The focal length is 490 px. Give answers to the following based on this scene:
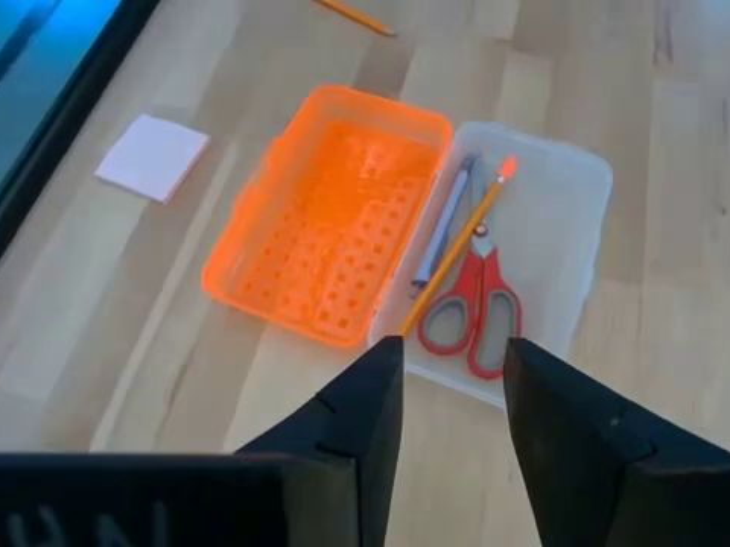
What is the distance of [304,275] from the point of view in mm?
404

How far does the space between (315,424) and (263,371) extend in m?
0.324

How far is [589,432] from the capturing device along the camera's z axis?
64 millimetres

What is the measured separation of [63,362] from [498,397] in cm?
33.3

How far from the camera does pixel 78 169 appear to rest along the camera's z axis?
47.4cm

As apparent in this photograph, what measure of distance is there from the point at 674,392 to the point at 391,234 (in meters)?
0.247

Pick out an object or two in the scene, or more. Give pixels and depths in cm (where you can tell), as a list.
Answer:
- clear box [577,195]
- orange pencil [466,240]: 39.4 cm

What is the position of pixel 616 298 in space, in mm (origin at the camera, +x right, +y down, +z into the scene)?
(199, 20, 371)

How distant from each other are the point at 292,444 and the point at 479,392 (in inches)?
12.29

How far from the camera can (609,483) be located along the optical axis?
0.194 feet

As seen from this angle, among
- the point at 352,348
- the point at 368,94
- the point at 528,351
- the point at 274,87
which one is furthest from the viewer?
the point at 274,87

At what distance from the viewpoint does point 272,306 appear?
397 mm

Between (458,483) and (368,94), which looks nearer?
(458,483)

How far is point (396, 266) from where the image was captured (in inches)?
14.93

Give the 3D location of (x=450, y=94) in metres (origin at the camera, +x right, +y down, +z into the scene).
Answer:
(0.083, -0.172, 0.469)

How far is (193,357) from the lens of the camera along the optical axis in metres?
0.390

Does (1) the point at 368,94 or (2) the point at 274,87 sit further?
(2) the point at 274,87

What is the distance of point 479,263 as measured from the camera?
0.388 m
